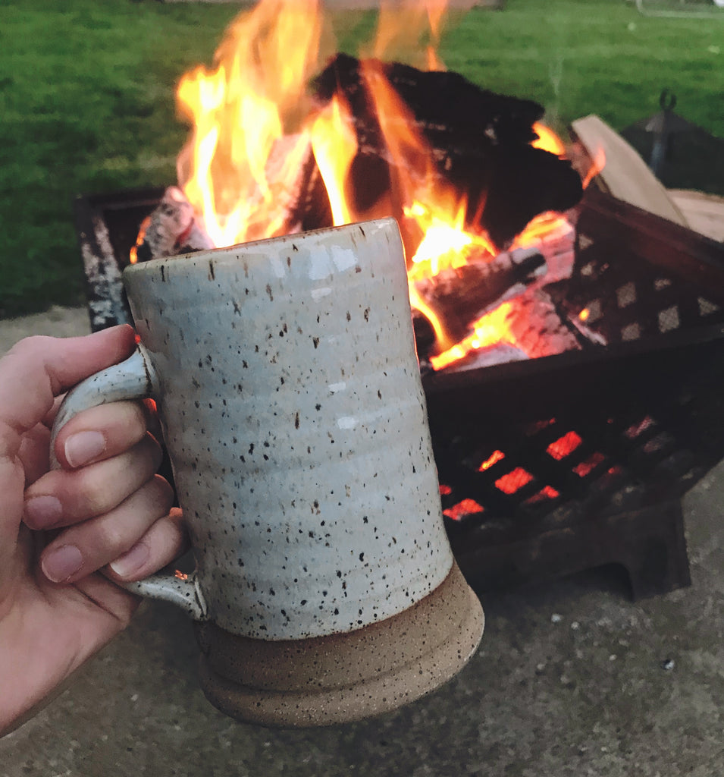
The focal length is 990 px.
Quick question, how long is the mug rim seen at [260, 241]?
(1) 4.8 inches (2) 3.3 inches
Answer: 2
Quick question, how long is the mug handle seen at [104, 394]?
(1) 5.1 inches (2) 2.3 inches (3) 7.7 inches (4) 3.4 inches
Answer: 4
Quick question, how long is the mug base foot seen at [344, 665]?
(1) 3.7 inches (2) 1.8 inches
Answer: 1
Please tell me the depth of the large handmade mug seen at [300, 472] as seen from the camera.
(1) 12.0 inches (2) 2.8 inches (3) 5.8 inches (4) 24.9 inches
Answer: 1
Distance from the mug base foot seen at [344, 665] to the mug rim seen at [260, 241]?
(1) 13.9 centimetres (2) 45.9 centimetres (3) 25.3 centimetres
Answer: 1
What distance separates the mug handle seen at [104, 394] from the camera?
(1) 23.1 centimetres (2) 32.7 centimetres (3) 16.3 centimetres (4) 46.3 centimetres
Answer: 2
